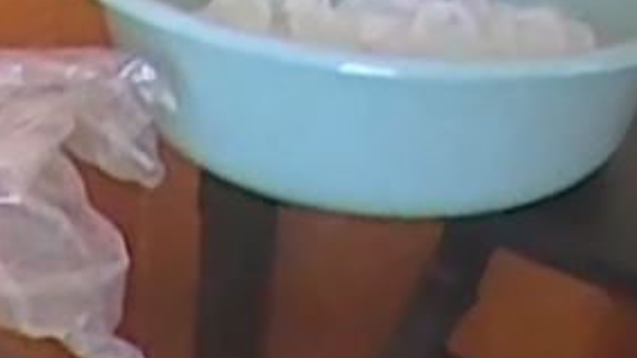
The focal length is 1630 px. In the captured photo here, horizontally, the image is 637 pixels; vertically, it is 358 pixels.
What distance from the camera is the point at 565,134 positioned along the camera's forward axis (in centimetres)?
66.6

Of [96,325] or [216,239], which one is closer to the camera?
[96,325]

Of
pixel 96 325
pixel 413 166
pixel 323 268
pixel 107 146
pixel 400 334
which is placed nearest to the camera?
pixel 96 325

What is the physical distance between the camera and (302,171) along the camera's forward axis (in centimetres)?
68.7

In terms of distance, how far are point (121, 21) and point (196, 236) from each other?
0.653ft

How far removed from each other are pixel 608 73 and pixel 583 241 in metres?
0.162

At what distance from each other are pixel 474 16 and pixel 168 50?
150 millimetres

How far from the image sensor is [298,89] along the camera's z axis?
0.678m

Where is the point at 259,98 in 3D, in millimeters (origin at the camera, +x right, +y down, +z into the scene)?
(-25, -34, 683)

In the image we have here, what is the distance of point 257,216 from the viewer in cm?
84.6

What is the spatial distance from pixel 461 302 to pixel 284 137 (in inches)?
7.96

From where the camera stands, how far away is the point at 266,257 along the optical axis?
33.60 inches

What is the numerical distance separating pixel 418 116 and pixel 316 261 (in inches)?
16.60

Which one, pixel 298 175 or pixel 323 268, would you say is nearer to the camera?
pixel 298 175

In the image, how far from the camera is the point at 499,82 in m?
0.647

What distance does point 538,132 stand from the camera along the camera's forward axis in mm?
657

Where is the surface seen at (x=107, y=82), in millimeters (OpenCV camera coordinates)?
(-77, -35, 597)

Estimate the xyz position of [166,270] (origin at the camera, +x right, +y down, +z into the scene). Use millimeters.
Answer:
(-81, 49, 868)

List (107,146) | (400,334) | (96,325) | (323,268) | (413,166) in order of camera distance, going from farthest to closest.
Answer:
(323,268)
(400,334)
(413,166)
(107,146)
(96,325)

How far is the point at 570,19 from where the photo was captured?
76.5 centimetres

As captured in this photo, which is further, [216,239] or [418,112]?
[216,239]

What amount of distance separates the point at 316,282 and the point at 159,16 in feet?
1.401

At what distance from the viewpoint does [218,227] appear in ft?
2.811
